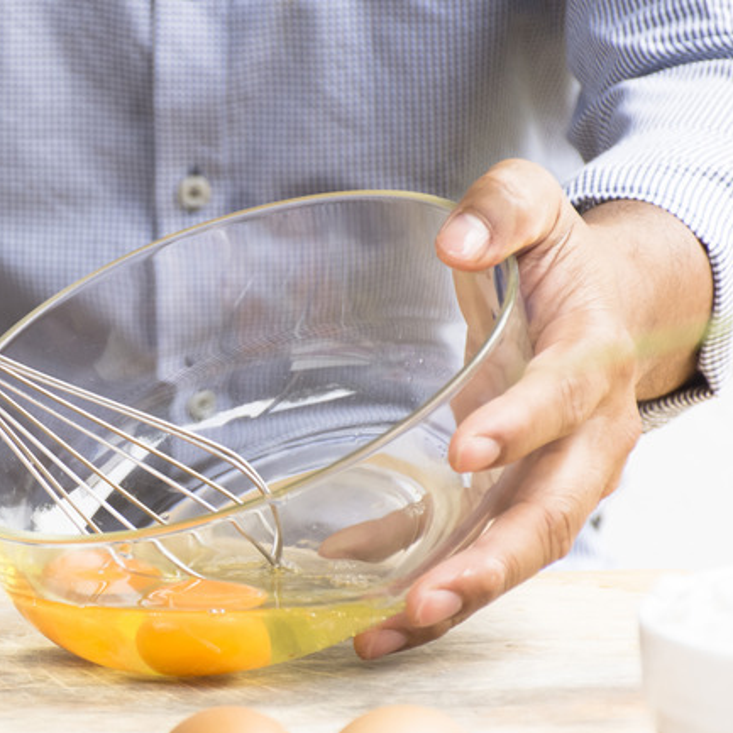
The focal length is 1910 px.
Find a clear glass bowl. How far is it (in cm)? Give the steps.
Pixel: (266, 390)
Opposite edges: (12, 598), (510, 263)
Size in the image = √((510 − 12)² + (598 − 263)²) = 600 px
Physical size ≈ 21.7 cm
Depth = focal length × physical size / size in the image = 1910 × 21.7 / 600 = 69.1 cm
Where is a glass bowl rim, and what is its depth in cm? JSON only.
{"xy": [248, 505], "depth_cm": 56.2}
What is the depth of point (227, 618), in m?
0.609
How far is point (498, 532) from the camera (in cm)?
61.9
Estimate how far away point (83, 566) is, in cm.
60.4
